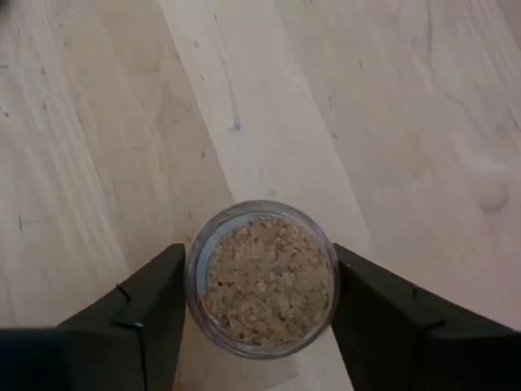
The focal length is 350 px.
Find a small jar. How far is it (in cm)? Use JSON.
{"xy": [250, 211], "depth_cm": 8.9}
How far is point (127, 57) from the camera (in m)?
0.15
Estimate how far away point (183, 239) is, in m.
0.14
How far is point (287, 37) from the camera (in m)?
0.15
